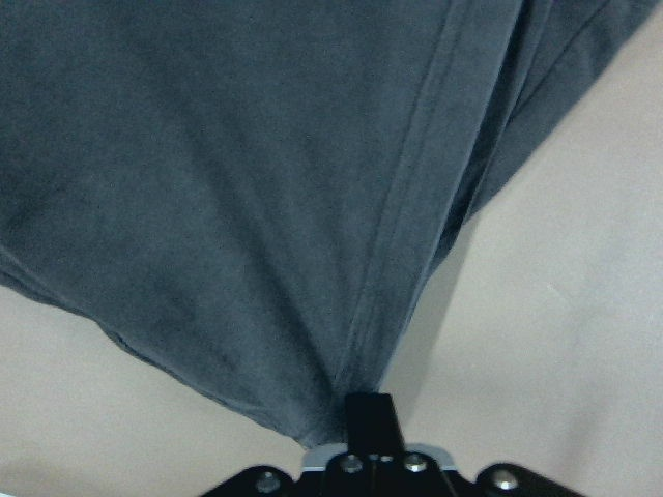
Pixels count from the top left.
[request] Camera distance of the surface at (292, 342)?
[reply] 0.171 m.
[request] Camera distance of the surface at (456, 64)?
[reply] 0.168 m.
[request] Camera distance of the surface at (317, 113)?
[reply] 0.174 m.
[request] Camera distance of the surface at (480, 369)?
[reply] 0.204 m.
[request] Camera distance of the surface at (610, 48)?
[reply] 0.179 m.
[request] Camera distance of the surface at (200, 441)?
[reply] 0.202 m.
